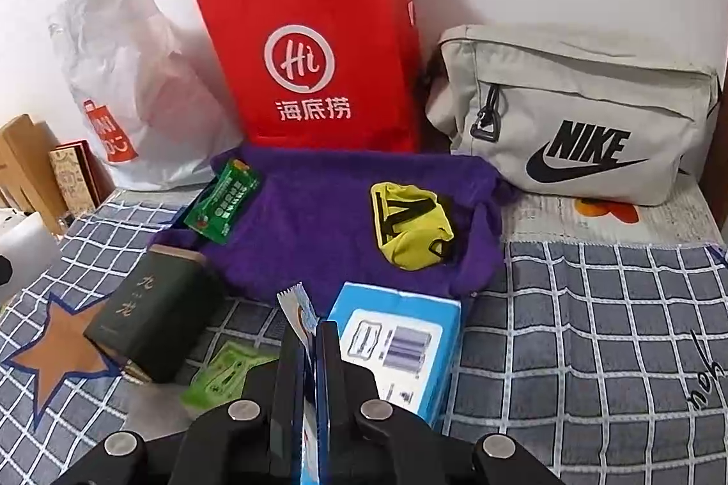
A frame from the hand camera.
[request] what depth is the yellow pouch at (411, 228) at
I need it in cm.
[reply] approx. 37.8 centimetres
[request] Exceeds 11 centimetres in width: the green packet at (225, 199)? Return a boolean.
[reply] false
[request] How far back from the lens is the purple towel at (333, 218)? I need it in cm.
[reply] approx. 43.4 centimetres
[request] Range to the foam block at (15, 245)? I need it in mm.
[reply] approx. 214 millimetres
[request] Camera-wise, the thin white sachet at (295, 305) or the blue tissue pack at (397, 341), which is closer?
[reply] the thin white sachet
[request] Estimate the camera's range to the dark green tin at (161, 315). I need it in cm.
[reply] approx. 31.1 centimetres
